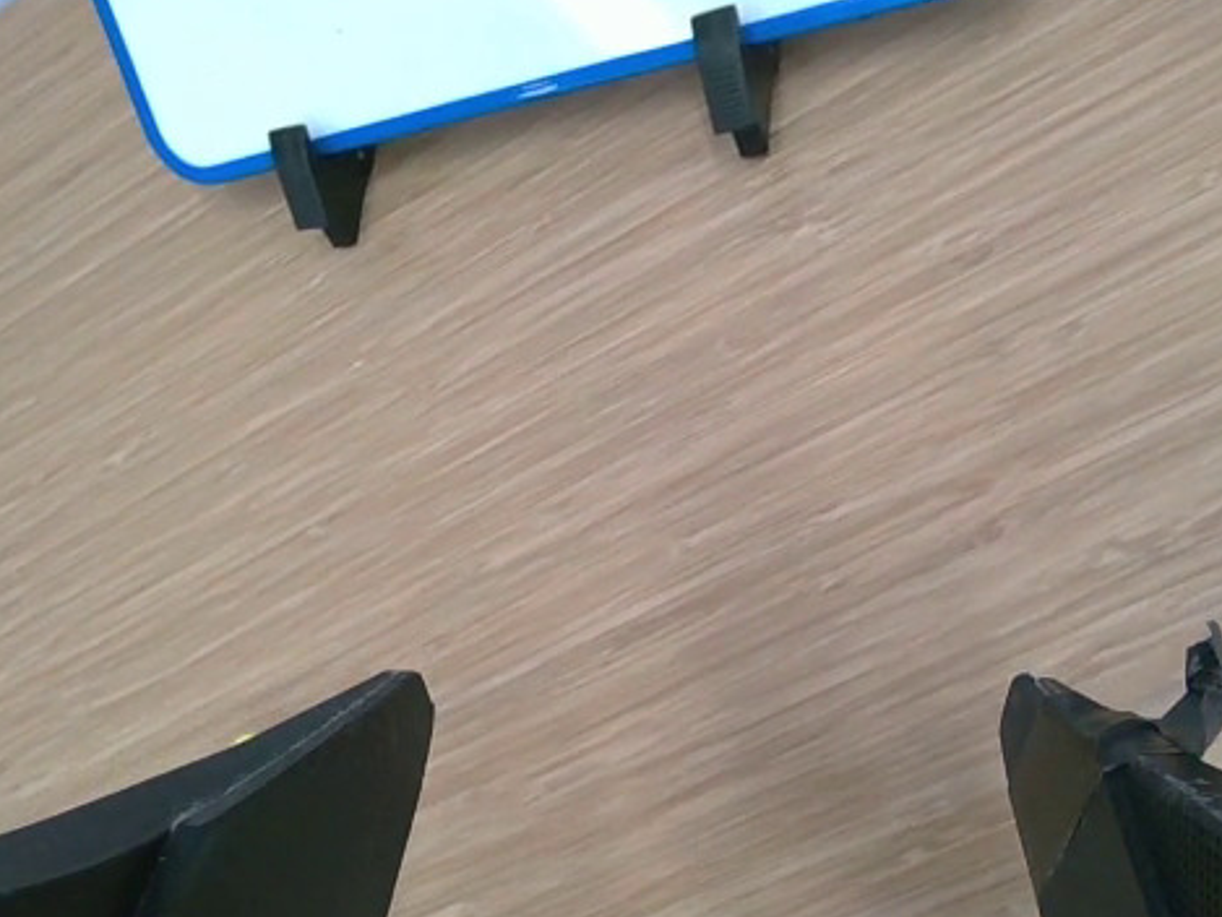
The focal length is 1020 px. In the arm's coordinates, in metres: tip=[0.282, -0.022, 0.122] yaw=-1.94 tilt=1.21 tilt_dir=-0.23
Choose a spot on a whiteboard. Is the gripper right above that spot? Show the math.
Whiteboard: pixel (363, 53)
Going straight down, the gripper lands at: (871, 787)
Offset right in the image ≈ -0.144 m
Offset up in the image ≈ 0.228 m
Image right, in the arm's axes = (cos(yaw), sin(yaw)) = (cos(-1.94), sin(-1.94)) = (-0.361, -0.933)
Image up, in the arm's axes = (-sin(yaw), cos(yaw)) = (0.933, -0.361)
Move = offset right × image right + offset up × image up = -0.144 × (-0.361, -0.933) + 0.228 × (0.933, -0.361) = (0.265, 0.052) m
Goal = tip + move = (0.282, -0.022) + (0.265, 0.052) = (0.547, 0.030) m
Length of the move = √(0.265² + 0.052²) = 0.270 m
Lined up (within 0.02 m)? 0.270 ≥ 0.02, so no
